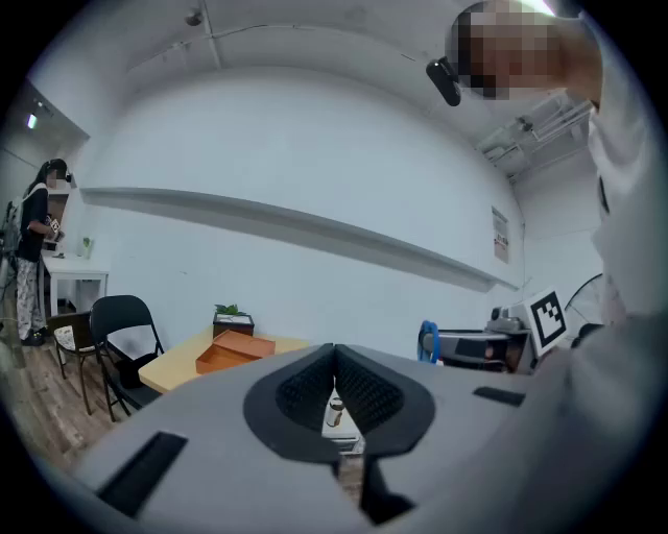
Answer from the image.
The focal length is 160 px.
[request] Please determine how far apart pixel (448, 323) and pixel (392, 297) are. (in centimeters) Reply in plain English.
[reply] Between pixel (448, 323) and pixel (392, 297), the distance is 70.3 cm.
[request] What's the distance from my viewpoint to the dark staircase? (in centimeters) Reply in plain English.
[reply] I can't answer that: there isn't a dark staircase in the photo.
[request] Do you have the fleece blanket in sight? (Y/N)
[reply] N
[request] Where in the image do you see an orange box, and how far from the camera (in centimeters)?
[reply] (233, 350), 55.1 cm
[request] what depth is pixel (467, 204) at
(in centimeters) Reply in plain English.
[reply] The camera sees pixel (467, 204) at a depth of 118.1 cm.
